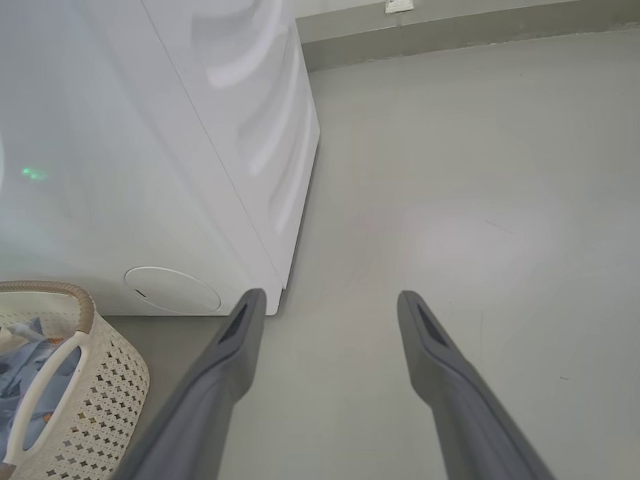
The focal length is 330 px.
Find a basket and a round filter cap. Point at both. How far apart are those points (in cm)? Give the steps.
Basket: pixel (104, 402), depth ≈ 26.5 cm
Round filter cap: pixel (172, 289), depth ≈ 30.8 cm
Offset across the image ≈ 9.6 cm
Depth offset = 30.8 - 26.5 = 4.3 cm
Distance = sqrt(offset across the image^2 + depth offset^2) = sqrt(9.6^2 + 4.3^2) = 10.5 cm
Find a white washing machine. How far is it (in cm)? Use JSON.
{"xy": [112, 150], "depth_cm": 18.6}
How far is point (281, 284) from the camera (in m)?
0.343
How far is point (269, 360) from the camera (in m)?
0.325
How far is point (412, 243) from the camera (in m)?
0.365
